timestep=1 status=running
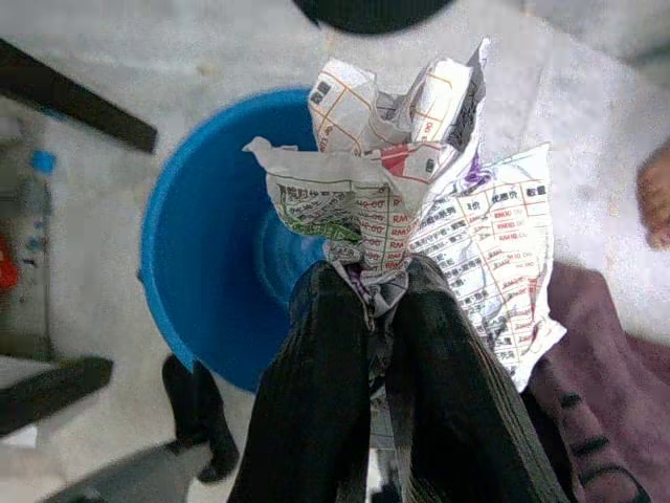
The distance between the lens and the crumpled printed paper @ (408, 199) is 69 millimeters.
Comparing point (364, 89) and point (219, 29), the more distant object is point (219, 29).
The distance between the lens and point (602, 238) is 592 millimeters.
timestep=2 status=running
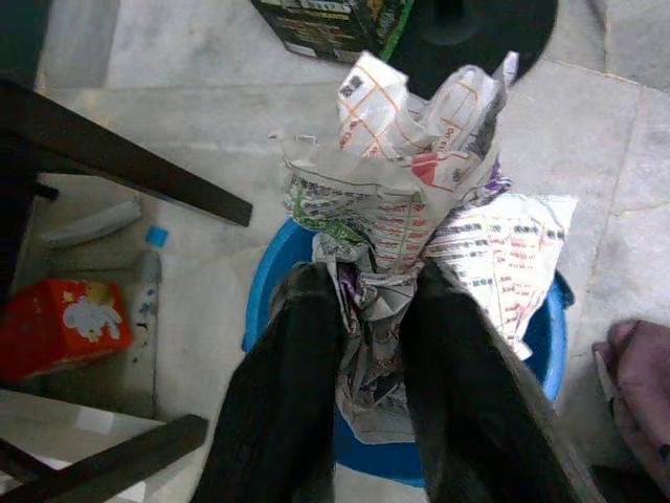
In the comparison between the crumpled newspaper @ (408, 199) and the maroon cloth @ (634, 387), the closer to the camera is the crumpled newspaper.
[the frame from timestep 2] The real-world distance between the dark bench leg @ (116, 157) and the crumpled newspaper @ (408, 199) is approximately 403 millimeters.
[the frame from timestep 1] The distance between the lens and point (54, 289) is 615 millimeters.
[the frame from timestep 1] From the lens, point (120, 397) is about 615 millimeters away.
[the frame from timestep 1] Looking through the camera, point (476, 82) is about 79 millimeters away.
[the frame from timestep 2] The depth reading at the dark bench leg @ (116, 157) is 399 millimeters.
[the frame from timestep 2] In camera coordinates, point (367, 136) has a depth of 77 millimeters.
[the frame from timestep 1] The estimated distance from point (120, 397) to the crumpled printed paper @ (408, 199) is 670 millimeters.
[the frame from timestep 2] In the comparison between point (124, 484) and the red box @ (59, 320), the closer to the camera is point (124, 484).
